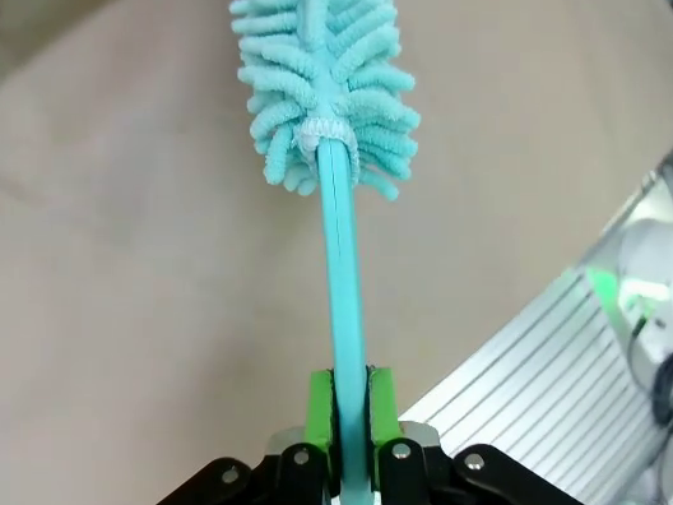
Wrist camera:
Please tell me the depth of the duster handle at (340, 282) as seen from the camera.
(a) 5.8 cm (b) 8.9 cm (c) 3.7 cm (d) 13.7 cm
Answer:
d
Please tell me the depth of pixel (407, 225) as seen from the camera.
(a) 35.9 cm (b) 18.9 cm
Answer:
a
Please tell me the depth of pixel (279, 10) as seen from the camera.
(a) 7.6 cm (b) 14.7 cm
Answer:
b
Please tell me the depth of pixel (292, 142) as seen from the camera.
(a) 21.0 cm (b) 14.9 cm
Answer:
b
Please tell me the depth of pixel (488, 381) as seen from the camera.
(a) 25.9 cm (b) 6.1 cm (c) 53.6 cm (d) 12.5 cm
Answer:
c
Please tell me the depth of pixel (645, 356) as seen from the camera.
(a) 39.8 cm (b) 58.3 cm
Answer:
b
